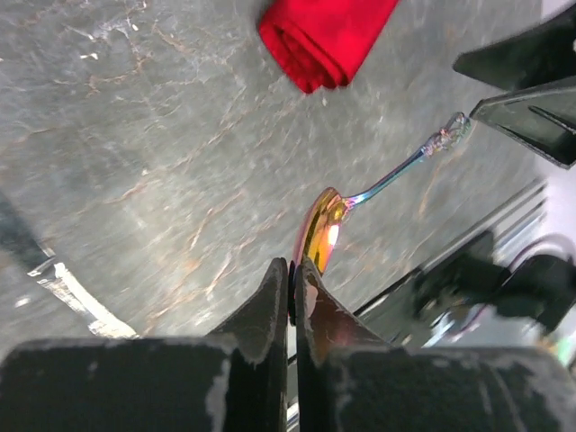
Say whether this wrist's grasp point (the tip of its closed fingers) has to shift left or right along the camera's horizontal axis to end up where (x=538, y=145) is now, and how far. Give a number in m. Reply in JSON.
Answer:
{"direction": "right", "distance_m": 0.176}

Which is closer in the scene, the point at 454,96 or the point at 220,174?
the point at 220,174

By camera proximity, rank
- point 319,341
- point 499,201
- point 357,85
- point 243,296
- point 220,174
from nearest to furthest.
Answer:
point 319,341
point 220,174
point 243,296
point 357,85
point 499,201

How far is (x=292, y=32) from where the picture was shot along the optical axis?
27.9 centimetres

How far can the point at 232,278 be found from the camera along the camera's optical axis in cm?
32.0

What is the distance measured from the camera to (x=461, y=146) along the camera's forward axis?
0.500 meters

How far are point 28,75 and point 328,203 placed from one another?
186 millimetres

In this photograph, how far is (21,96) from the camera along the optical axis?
0.214 metres

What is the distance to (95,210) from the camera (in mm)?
248

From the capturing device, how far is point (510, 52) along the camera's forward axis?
30.1 cm

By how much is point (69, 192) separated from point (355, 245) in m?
0.267

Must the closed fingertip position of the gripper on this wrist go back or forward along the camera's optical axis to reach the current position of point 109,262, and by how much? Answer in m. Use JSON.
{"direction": "forward", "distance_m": 0.109}

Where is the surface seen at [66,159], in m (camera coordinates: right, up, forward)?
(-0.132, 0.033, 0.233)

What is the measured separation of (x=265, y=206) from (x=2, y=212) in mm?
177

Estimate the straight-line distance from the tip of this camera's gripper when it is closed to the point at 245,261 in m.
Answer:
0.181

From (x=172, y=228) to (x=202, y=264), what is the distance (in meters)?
0.039

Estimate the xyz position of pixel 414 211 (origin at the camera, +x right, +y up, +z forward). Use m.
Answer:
(0.151, 0.005, 0.461)

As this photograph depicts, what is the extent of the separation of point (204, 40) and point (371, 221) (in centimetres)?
24.2

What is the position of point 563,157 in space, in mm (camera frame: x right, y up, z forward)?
(196, 42, 270)

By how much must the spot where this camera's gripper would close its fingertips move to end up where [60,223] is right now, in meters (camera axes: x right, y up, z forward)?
(-0.139, 0.014, 0.088)

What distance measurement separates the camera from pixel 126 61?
243 millimetres

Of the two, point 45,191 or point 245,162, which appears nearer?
point 45,191

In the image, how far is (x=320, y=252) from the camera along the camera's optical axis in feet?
0.489

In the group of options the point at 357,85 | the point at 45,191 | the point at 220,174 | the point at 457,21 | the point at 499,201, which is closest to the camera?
the point at 45,191

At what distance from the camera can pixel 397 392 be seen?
31 mm

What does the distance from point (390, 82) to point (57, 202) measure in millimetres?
318

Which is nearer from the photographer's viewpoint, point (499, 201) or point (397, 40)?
point (397, 40)
